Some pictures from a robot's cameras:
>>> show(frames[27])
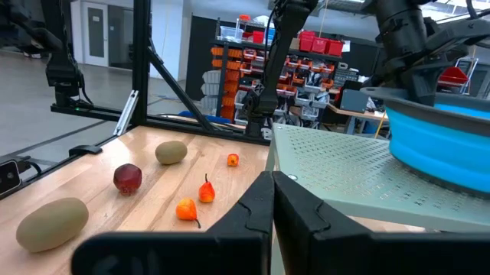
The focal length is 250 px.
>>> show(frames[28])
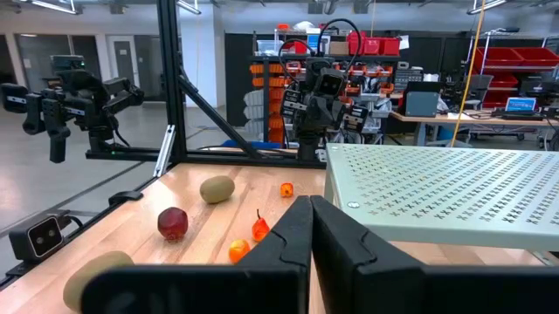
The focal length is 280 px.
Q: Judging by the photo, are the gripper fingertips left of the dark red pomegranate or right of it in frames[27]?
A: right
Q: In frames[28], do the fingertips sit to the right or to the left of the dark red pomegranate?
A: right
